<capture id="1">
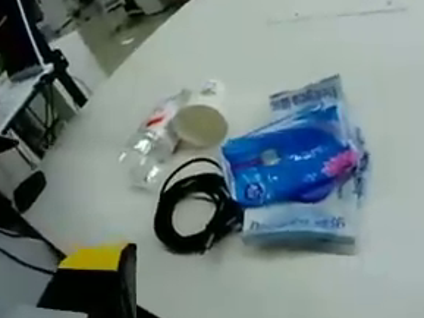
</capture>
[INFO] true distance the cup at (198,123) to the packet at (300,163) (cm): 15.4
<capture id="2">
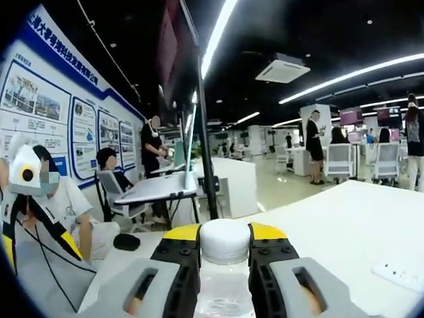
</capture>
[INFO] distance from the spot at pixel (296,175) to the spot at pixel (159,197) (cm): 429.5
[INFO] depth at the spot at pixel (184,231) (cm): 9.1
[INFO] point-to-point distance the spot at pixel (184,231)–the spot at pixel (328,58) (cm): 365.4
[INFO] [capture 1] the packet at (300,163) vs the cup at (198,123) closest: packet
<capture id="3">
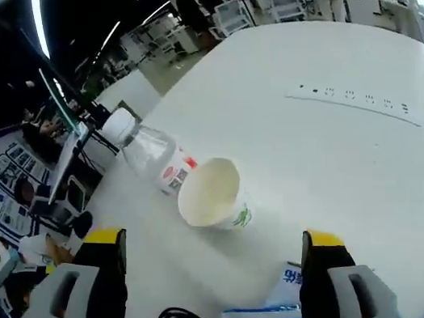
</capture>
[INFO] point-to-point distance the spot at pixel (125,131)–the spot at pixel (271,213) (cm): 19.0
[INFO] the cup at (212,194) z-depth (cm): 16.4
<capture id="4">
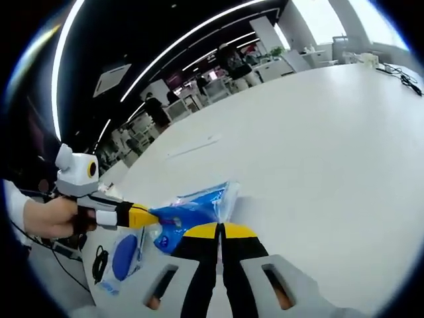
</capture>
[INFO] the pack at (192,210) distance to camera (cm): 16.8
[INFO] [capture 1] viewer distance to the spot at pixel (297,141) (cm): 31.2
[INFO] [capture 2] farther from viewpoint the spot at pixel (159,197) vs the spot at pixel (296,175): spot at pixel (296,175)
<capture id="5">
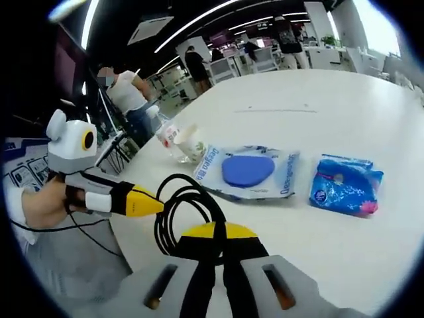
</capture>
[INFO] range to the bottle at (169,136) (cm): 33.2
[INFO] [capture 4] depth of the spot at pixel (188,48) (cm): 382.7
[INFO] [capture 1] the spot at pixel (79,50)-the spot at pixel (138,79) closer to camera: spot at pixel (138,79)
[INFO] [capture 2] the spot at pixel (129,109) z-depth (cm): 355.7
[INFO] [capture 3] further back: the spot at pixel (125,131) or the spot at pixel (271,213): spot at pixel (271,213)
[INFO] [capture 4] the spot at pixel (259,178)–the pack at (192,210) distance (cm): 11.1
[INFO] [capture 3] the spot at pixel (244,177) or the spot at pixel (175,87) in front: spot at pixel (244,177)
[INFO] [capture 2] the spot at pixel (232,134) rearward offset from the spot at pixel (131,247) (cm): 484.9
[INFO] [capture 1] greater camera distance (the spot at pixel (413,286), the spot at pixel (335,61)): spot at pixel (335,61)
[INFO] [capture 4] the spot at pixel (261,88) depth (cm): 64.9
